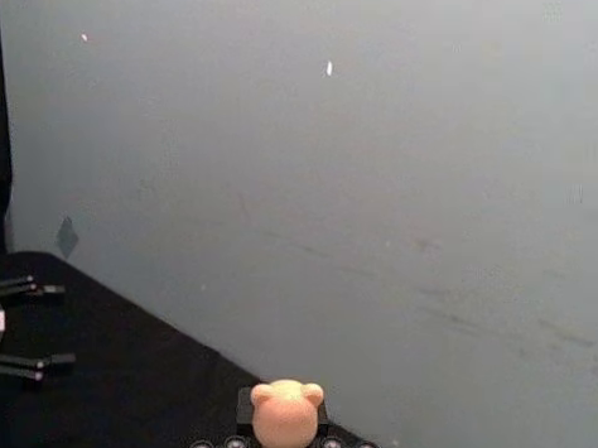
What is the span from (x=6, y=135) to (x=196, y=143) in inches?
20.26

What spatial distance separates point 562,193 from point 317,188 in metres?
0.22

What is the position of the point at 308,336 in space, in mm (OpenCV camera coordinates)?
(10, 125, 550)

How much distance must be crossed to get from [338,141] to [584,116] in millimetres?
205

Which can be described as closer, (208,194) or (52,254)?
(208,194)

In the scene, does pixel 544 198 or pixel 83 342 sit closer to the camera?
pixel 544 198

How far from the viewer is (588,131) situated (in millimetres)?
374

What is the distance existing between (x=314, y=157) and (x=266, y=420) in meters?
0.40

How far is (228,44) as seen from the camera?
558mm

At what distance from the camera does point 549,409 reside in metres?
0.41

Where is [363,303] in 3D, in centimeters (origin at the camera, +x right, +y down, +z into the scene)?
(6.4, 8.0, 50.3)

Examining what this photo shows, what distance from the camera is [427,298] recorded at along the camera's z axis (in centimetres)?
46.4

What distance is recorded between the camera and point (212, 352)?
0.63 m

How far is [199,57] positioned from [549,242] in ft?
1.38

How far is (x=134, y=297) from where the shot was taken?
735 millimetres

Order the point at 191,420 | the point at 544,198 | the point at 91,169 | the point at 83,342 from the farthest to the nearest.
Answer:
1. the point at 91,169
2. the point at 83,342
3. the point at 191,420
4. the point at 544,198

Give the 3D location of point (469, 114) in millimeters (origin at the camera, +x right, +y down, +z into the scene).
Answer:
(138, -89, 420)

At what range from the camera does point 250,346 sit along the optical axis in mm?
605

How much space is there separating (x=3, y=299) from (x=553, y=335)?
453 mm

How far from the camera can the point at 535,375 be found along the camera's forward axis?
16.44 inches

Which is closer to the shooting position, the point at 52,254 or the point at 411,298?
the point at 411,298

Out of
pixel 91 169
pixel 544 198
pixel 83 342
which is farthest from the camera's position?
pixel 91 169

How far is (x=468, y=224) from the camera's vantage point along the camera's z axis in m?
0.43
